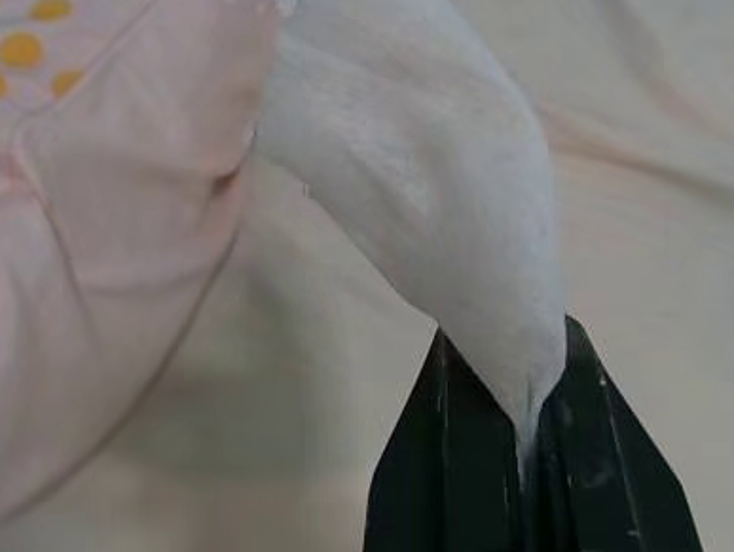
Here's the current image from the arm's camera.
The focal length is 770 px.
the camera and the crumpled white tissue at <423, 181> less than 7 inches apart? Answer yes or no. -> yes
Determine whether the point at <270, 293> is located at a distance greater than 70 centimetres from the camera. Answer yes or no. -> no
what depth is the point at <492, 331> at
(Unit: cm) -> 7.6 centimetres
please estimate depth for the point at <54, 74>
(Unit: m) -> 0.291 metres
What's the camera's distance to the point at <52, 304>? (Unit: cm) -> 26.6 centimetres
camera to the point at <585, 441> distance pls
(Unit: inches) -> 2.8 inches
